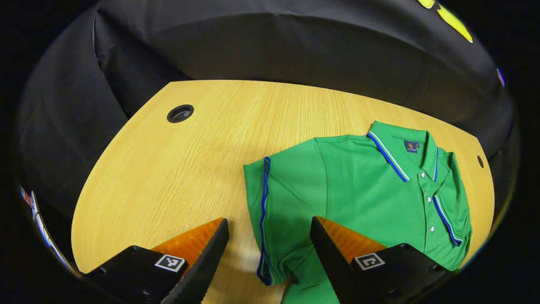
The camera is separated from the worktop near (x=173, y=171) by 19.3 centimetres.
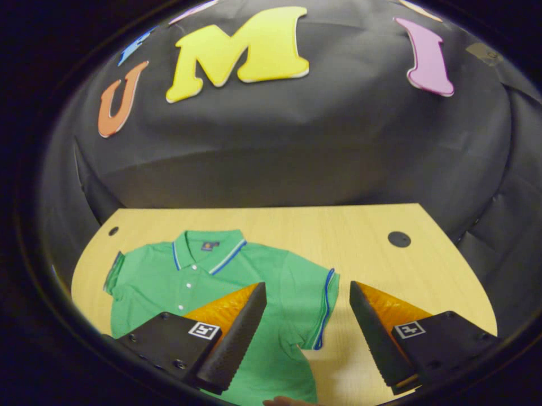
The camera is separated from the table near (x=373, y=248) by 30.8 centimetres.
